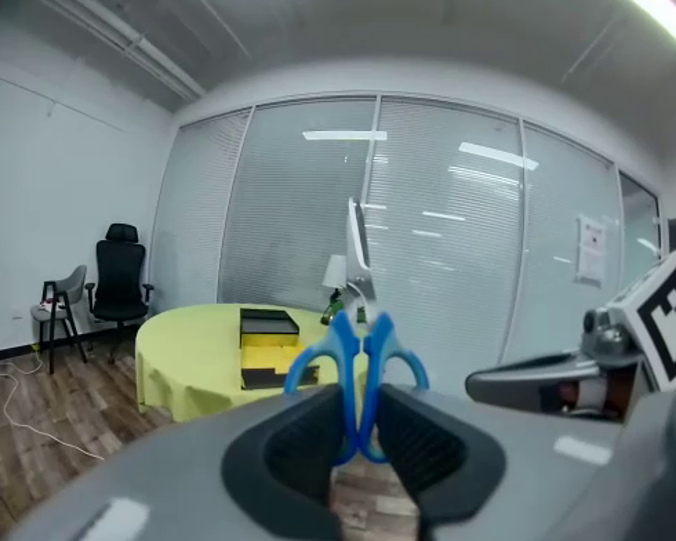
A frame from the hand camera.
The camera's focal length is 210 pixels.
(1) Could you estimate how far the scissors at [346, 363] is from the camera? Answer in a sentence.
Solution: The z-distance from the camera to the scissors at [346, 363] is 0.103 m.
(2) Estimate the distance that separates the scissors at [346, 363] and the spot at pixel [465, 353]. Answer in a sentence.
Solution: The distance separating the scissors at [346, 363] and the spot at pixel [465, 353] is roughly 1.424 m.
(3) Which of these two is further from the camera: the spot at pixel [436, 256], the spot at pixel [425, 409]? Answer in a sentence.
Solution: For the spot at pixel [436, 256] versus the spot at pixel [425, 409], the deeper object is the spot at pixel [436, 256].
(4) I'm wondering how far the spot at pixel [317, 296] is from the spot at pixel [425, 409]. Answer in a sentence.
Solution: The distance of the spot at pixel [425, 409] from the spot at pixel [317, 296] is about 1.335 m.
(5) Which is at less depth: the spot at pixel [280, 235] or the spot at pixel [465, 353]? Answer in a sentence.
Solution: Weighing the spot at pixel [280, 235] against the spot at pixel [465, 353] for camera distance, the nearer is the spot at pixel [465, 353].
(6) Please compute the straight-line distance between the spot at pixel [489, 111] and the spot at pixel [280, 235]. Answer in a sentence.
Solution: Measured in 3D, the distance from the spot at pixel [489, 111] to the spot at pixel [280, 235] is 1.813 m.
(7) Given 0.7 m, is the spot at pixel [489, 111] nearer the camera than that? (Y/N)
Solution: N
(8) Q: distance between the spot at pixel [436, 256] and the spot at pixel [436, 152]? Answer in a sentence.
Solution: The real-world distance between the spot at pixel [436, 256] and the spot at pixel [436, 152] is approximately 0.714 m.
